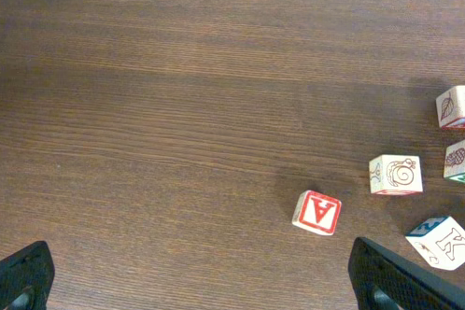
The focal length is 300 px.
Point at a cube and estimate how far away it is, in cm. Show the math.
Location: (440, 240)
Edges: (425, 259), (460, 226)
Apparent span = √((460 - 425)² + (259 - 226)²) = 48 px
Physical span ≈ 3.9 cm
Depth = focal length · physical span / apparent span = 300 · 3.9 / 48 = 24.4 cm
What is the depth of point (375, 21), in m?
0.337
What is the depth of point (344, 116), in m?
0.311
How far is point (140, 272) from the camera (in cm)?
28.9
